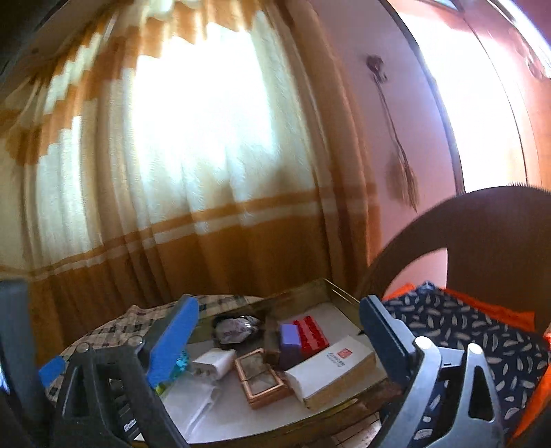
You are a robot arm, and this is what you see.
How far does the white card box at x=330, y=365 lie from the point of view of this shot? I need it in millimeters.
approximately 164 mm

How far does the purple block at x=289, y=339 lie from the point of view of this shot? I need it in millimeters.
approximately 201 mm

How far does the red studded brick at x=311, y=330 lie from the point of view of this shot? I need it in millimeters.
approximately 230 mm

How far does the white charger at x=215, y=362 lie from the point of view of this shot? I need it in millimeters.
approximately 197 mm

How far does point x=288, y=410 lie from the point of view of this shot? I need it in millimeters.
approximately 147 mm

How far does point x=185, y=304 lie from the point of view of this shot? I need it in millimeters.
approximately 98 mm

